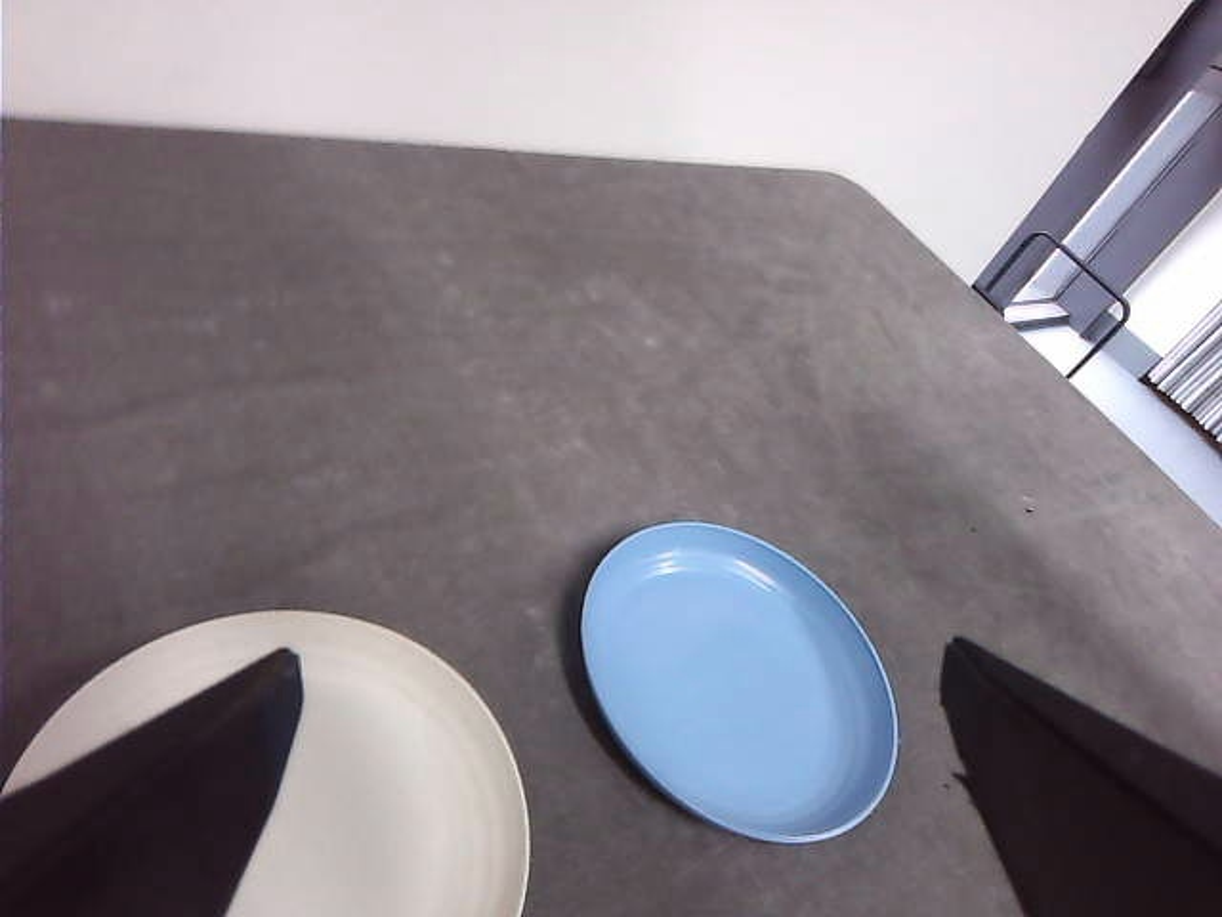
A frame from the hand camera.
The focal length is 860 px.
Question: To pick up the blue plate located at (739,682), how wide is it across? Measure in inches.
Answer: 7.8 in

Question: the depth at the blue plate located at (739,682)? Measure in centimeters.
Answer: 51.2 cm

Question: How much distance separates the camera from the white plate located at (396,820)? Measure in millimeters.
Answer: 389 mm

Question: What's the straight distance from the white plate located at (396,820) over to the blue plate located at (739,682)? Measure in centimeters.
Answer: 21.2 cm

